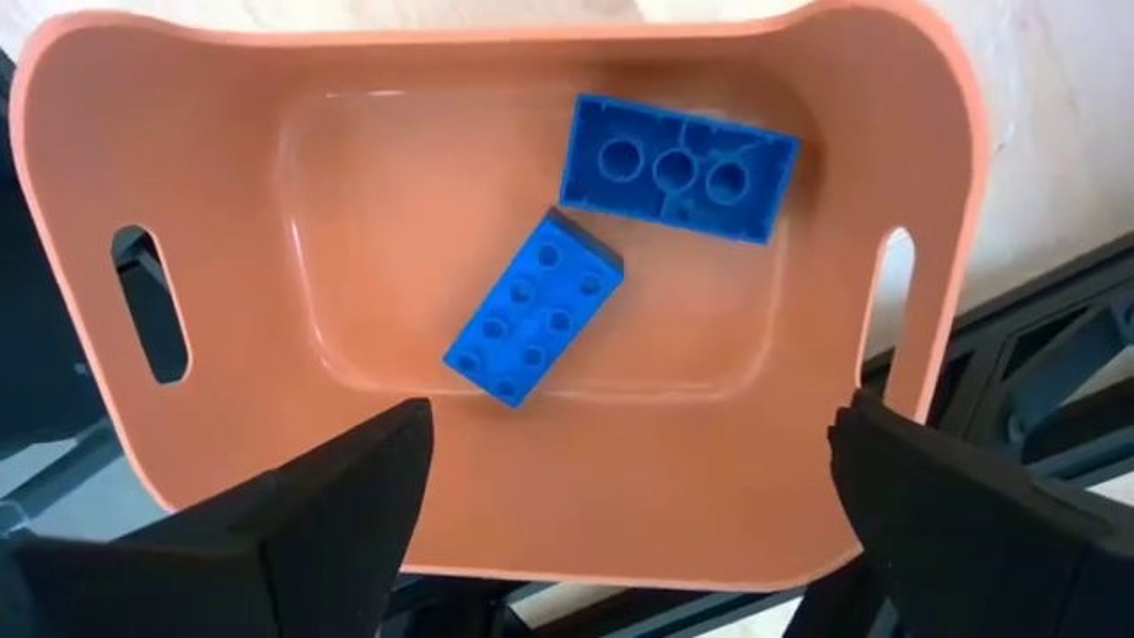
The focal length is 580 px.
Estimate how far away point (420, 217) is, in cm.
19.7
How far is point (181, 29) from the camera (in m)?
0.125
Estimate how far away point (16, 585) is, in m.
0.036
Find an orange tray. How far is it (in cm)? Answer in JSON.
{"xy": [534, 505], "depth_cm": 18.0}
